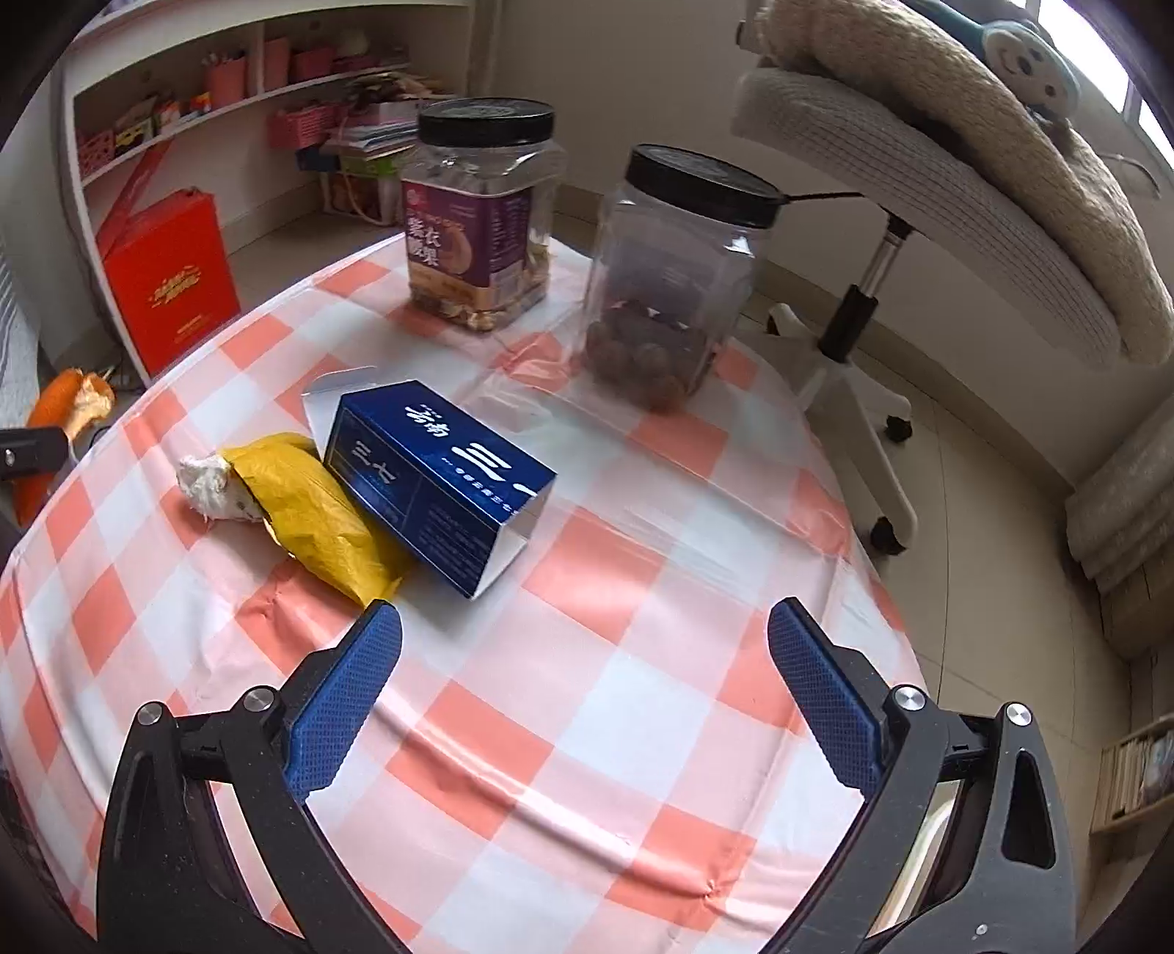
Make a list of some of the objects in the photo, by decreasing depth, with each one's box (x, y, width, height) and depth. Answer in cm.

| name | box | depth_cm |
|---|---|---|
| clear plastic jar | [401, 98, 165, 234] | 22.8 |
| clear plastic jar | [582, 145, 202, 267] | 21.7 |
| yellow plastic bag | [221, 433, 194, 174] | 19.0 |
| blue box | [323, 381, 233, 217] | 17.9 |

